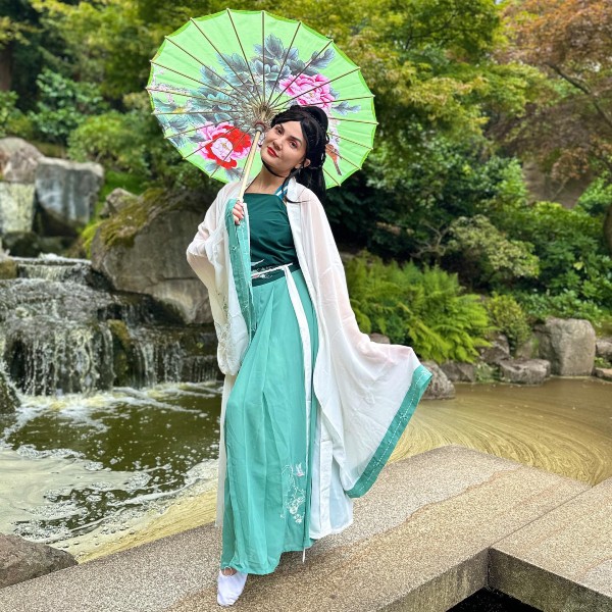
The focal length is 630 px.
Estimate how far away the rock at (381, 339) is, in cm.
782.8
